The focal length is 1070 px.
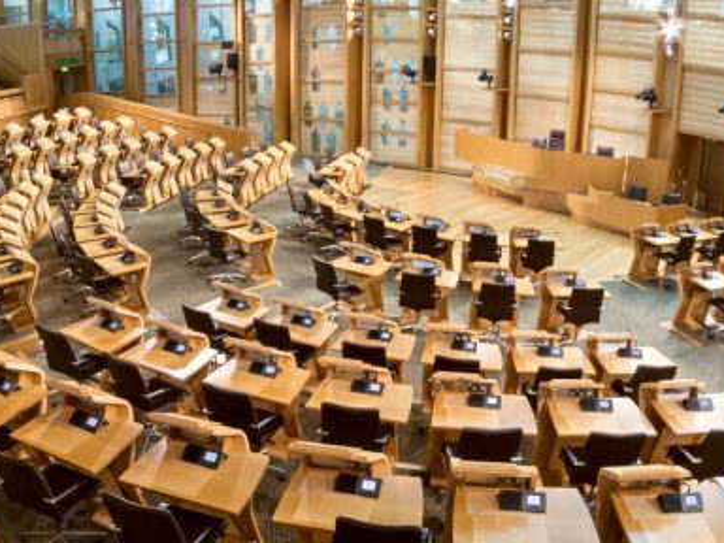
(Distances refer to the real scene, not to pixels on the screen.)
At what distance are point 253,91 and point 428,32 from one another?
5.06 meters

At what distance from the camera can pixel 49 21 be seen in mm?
25365

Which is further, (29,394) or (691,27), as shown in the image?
(691,27)

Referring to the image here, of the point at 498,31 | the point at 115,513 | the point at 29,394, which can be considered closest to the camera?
the point at 115,513

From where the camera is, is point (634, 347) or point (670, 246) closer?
point (634, 347)

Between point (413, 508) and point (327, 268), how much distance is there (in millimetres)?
6028

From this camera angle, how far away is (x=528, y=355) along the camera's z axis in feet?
31.7

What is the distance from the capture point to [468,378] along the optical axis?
8.48 m

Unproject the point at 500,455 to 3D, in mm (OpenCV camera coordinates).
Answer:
(1001, 1328, 7769)

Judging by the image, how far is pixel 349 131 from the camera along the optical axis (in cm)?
2455

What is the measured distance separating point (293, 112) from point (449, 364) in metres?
16.8

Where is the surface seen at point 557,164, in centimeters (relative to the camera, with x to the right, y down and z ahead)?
(366, -200, 2017)

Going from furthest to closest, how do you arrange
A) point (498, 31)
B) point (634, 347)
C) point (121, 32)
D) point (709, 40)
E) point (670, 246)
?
point (121, 32), point (498, 31), point (709, 40), point (670, 246), point (634, 347)

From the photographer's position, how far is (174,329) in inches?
371

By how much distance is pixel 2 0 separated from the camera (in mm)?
25798

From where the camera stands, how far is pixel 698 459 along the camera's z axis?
7931mm

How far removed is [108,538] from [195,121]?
57.4 ft

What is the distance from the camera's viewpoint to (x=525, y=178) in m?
20.6

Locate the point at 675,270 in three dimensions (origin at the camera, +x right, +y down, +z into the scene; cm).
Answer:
(443, -1, 1519)

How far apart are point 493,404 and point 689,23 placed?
12488mm

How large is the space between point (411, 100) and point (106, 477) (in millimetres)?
17103

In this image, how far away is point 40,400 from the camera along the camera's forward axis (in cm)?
790
